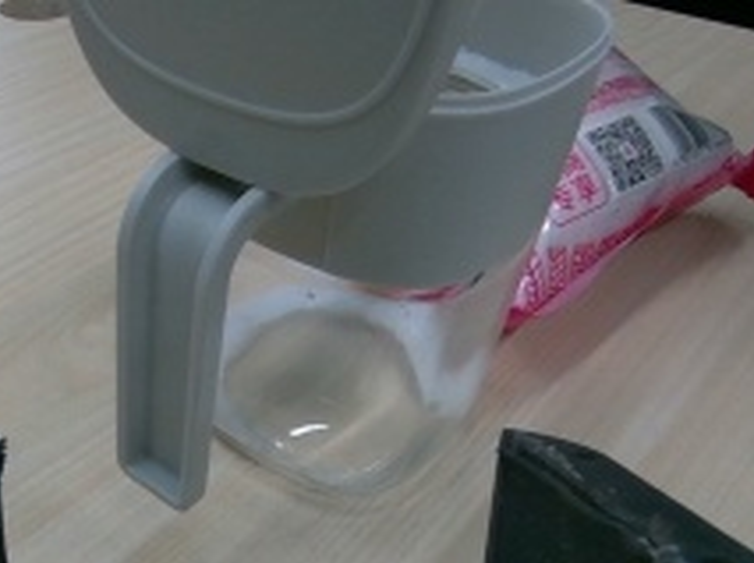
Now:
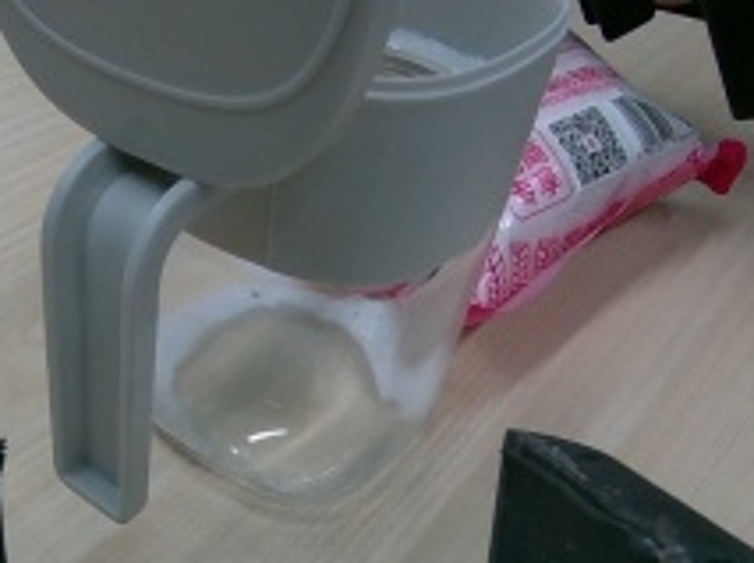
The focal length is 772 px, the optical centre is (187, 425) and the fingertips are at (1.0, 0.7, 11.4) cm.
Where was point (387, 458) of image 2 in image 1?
[429, 454]
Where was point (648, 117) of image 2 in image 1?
[683, 125]
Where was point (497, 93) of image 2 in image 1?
[546, 107]
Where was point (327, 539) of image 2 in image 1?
[372, 530]
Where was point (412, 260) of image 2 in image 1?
[461, 265]
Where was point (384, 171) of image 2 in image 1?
[439, 181]
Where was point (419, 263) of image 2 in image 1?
[467, 268]
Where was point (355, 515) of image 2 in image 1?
[399, 507]
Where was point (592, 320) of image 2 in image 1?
[628, 323]
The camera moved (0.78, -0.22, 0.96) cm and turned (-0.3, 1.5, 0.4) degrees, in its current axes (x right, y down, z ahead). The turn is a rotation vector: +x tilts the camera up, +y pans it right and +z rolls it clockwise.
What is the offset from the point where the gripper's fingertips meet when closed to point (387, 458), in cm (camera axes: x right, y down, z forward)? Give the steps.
Same point in image 1: (429, 454)
Lens distortion: small
Corrected for the turn = (429, 454) rotated by (0.3, -1.5, -0.4) degrees = (407, 448)
Shift in x = 407 − 387 = 20 px
Pixels from centre = 407 − 187 = 220 px
Depth = (focal length × move right − pixels from centre × move ahead) ÷ shift = (772 × 0.78 − 220 × 0.96) ÷ 20 = (602.16 − 211.2) ÷ 20 = 390.96 ÷ 20 = 19.5 cm
Right of the camera = (x − centre x) × depth ÷ focal length = (387 − 187) × 19.5 ÷ 772 = 5.1 cm
Down from the camera = (y − centre y) × depth ÷ focal length = (458 − 425) × 19.5 ÷ 772 = 0.8 cm
From the fingertips = (right, down, depth) − fingertips = (5.1, 0.8, 19.5) − (1.0, 0.7, 11.4) = (4.1, 0.1, 8.1) cm
Between the fingers? no
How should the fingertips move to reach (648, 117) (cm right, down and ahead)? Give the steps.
Same point in image 1: (683, 125)
Lens distortion: small
Corrected for the turn = (683, 125) rotated by (0.3, -1.5, -0.4) degrees = (654, 122)
Shift in x = 654 − 648 = 6 px, too small to triangulate
Depth by eye ≈ 24.1 cm
Right of the camera ≈ 14.6 cm
Down from the camera ≈ -9.7 cm
From the fingertips = (right, down, depth) − fingertips = (14.6, -9.7, 24.1) − (1.0, 0.7, 11.4) = (13.6, -10.4, 12.7) cm
Between the fingers? no
